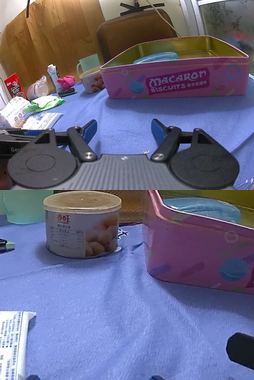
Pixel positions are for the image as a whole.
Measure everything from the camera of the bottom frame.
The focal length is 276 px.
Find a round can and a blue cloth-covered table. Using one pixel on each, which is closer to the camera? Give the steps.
Round can: at (82, 224), depth: about 26.5 cm
Blue cloth-covered table: at (110, 322), depth: about 20.9 cm
Depths: 20.9 < 26.5
Answer: blue cloth-covered table
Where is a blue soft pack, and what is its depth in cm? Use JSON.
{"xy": [202, 208], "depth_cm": 35.4}
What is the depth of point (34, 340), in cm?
19.3
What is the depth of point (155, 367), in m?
0.178
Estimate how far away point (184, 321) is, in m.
0.211
